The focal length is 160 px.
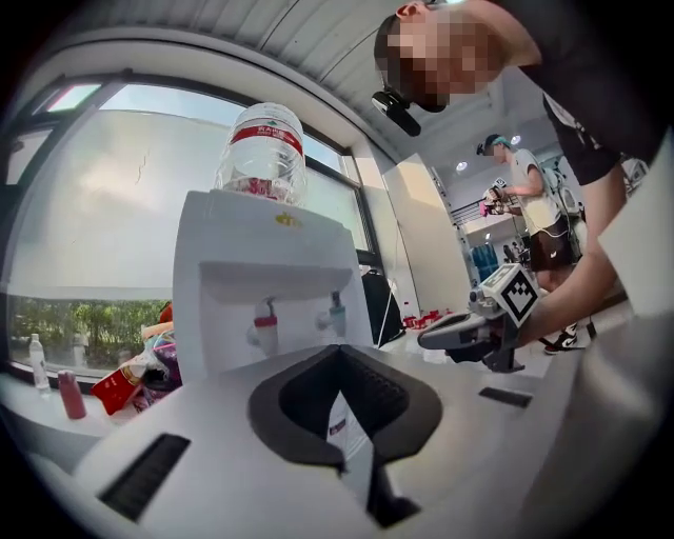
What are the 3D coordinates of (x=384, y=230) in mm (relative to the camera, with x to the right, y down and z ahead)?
(440, -358, 1414)

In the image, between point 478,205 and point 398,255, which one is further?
point 478,205

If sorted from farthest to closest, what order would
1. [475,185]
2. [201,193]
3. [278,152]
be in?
1. [475,185]
2. [278,152]
3. [201,193]

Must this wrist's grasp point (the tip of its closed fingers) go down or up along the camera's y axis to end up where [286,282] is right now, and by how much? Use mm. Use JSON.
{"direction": "up", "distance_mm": 34}

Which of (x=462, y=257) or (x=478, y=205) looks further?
(x=478, y=205)

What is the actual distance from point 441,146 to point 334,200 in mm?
2203

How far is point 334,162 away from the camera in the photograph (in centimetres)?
162.7

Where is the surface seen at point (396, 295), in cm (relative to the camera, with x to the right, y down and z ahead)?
(49.7, 22.4, 128.1)

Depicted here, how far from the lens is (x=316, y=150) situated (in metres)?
1.461

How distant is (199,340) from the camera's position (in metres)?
0.118

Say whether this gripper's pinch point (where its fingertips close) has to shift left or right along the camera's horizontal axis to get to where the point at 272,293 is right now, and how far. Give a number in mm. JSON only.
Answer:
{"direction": "left", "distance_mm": 96}

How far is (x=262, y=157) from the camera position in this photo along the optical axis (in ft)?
0.930

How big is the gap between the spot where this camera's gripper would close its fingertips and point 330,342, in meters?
0.164

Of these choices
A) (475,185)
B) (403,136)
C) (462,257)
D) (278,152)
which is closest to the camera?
(278,152)

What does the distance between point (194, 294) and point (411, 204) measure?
145.4 centimetres

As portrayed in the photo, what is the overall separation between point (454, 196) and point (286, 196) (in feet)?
23.039

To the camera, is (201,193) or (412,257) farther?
(412,257)

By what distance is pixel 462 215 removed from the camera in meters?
5.194

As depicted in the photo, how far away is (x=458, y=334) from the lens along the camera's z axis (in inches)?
6.96

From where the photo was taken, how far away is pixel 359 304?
300mm

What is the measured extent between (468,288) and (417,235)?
556 millimetres

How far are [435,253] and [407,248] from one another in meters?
0.241

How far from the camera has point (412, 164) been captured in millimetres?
1193

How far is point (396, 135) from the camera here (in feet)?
6.082

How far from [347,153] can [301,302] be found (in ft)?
7.095

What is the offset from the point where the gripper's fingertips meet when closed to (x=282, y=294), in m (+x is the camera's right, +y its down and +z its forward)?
(-0.085, -0.017, 0.108)

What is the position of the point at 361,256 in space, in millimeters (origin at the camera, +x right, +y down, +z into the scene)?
(204, -103, 1308)
